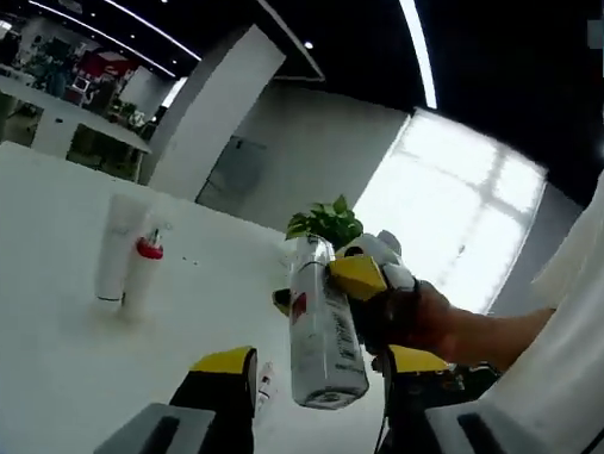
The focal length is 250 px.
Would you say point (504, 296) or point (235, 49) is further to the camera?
point (235, 49)

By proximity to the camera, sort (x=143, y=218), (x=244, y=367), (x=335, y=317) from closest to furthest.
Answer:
(x=244, y=367)
(x=335, y=317)
(x=143, y=218)

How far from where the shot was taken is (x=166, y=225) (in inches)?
12.39

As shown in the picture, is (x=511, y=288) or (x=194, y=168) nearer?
(x=511, y=288)

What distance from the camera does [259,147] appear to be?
3.31 metres

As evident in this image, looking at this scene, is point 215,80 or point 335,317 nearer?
point 335,317

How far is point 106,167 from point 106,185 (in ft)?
8.62

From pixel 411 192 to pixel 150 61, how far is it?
6.31 meters

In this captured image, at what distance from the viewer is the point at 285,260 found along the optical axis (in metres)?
1.15

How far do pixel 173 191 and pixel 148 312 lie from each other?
2593 millimetres

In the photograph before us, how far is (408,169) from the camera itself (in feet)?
7.91

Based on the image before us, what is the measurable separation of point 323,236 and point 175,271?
2.155ft

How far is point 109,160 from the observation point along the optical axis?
244.1cm

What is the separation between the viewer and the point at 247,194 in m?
3.31

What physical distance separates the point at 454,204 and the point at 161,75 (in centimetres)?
664.1

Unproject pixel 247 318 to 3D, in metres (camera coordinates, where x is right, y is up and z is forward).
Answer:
(-0.122, -0.200, 0.518)

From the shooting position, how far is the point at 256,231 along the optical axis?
4.564ft

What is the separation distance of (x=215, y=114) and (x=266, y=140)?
1019mm

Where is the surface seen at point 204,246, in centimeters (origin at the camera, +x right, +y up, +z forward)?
(-31.4, -5.9, 76.5)

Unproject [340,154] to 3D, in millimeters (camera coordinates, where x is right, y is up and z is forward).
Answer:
(431, 838, 2794)

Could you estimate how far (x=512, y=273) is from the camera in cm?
166.7

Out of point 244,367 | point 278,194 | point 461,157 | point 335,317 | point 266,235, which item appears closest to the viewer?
point 244,367

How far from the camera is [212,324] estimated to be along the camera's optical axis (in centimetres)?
42.8
